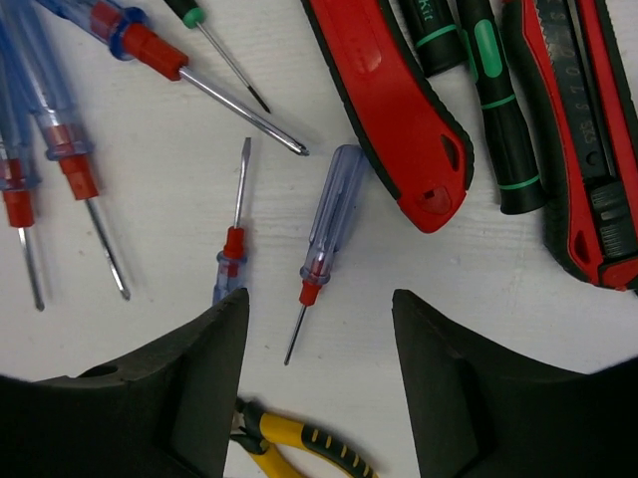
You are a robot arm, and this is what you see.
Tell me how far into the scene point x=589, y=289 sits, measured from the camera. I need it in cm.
18.7 cm
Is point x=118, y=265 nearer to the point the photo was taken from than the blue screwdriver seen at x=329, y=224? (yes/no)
No
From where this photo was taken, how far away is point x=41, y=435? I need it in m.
0.045 m
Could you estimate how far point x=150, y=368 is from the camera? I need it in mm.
78 mm
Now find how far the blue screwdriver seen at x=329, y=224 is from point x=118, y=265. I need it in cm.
13.1 cm
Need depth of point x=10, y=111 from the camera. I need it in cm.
19.6 cm
